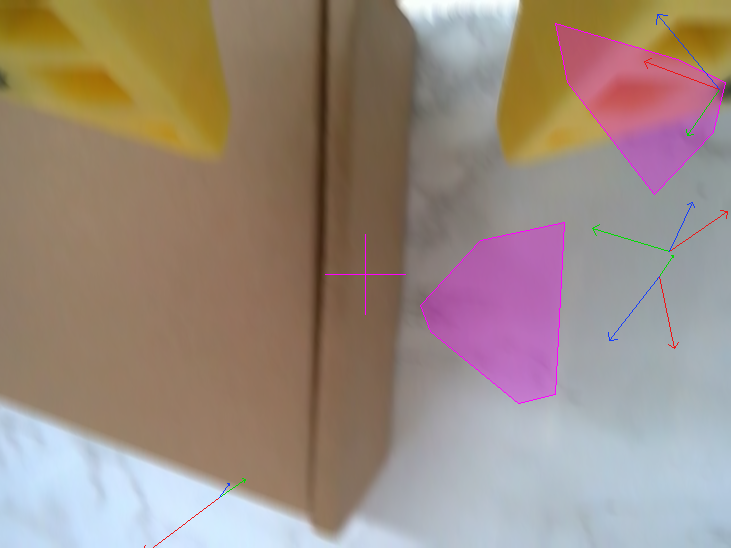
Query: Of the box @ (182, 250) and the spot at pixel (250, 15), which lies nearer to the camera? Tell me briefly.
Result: Looks like the spot at pixel (250, 15).
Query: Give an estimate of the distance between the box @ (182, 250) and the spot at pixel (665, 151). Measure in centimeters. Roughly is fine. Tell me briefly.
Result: Somewhere around 15 cm.
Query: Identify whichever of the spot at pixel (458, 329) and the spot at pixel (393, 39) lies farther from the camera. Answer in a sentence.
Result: It's the spot at pixel (458, 329).
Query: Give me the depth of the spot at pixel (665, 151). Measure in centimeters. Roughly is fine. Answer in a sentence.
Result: That's 13 cm.
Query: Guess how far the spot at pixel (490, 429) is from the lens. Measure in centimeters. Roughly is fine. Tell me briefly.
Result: Roughly 16 cm.
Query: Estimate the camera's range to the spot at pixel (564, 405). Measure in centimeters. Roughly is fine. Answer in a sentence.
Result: That's 15 cm.
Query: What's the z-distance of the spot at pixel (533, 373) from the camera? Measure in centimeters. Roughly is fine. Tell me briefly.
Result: About 15 cm.
